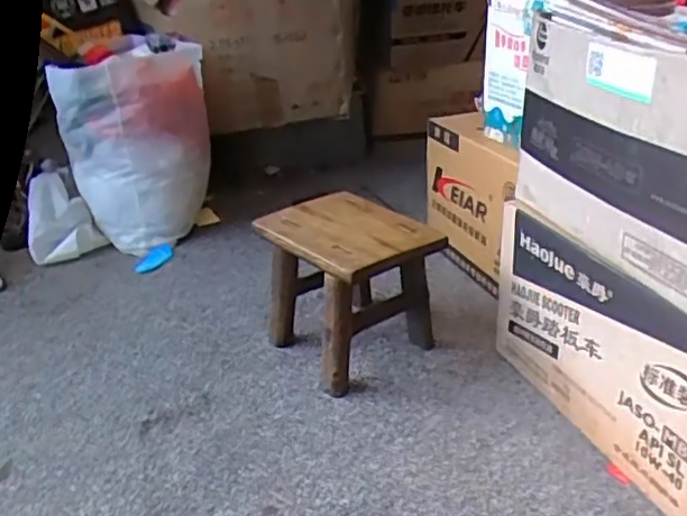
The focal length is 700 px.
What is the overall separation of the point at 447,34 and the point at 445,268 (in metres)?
1.098

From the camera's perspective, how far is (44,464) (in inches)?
34.79

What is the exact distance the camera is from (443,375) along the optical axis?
1.020 metres

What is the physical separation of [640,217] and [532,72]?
0.273m

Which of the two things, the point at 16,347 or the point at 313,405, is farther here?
the point at 16,347

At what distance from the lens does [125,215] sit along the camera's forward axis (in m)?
1.498

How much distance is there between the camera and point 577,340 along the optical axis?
0.860 metres

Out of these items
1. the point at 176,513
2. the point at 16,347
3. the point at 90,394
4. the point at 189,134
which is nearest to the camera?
the point at 176,513

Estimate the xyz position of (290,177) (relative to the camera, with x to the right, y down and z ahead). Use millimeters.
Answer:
(-147, -221, 1919)

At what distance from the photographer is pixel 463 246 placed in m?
1.299

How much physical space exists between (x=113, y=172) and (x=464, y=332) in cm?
81.7

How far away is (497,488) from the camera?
31.77 inches

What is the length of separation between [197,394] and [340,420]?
0.220 metres

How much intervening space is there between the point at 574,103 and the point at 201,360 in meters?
0.654

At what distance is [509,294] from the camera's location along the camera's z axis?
1004mm

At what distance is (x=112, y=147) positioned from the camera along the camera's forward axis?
4.748 ft

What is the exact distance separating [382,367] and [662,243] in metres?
0.469

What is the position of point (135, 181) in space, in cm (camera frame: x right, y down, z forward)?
(-43.7, -16.1, 146.6)

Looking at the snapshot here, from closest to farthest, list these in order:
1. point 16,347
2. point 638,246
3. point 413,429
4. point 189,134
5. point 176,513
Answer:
point 638,246, point 176,513, point 413,429, point 16,347, point 189,134

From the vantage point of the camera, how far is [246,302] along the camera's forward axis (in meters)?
1.239

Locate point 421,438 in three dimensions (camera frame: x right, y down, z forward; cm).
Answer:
(10.0, 23.0, 89.2)

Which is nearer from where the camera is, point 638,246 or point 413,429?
point 638,246

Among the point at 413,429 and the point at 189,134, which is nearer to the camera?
the point at 413,429
